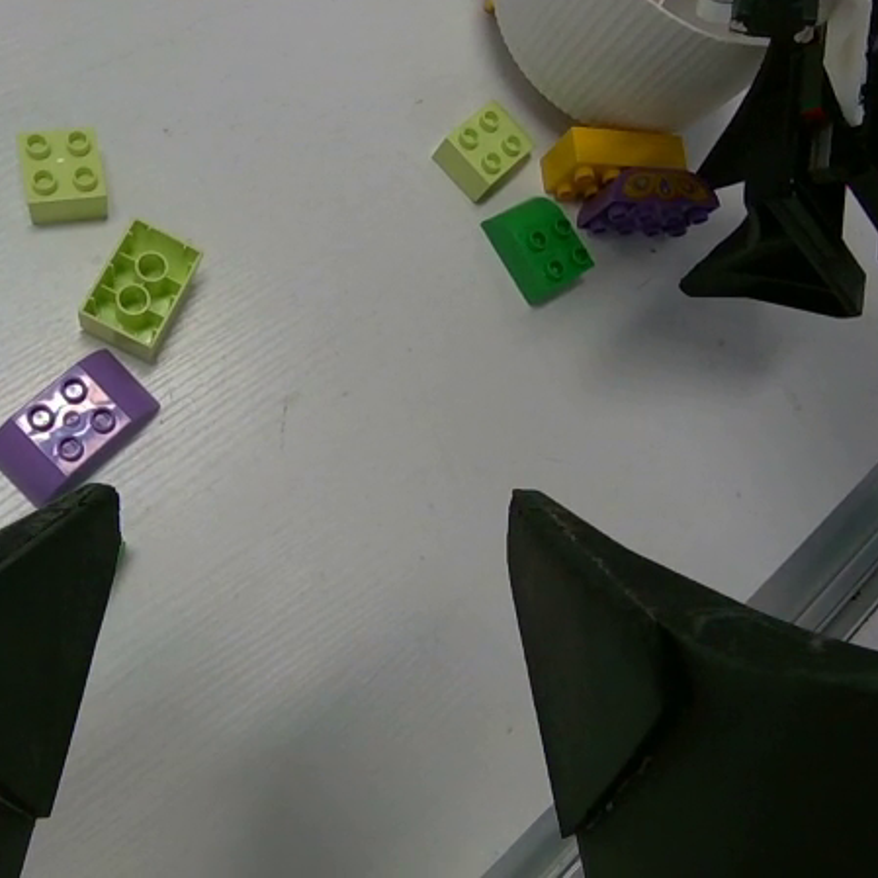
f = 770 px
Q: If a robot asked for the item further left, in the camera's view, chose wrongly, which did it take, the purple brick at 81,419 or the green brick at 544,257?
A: the green brick
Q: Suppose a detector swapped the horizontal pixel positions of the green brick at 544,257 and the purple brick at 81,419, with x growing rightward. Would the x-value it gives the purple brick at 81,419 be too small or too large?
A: too large
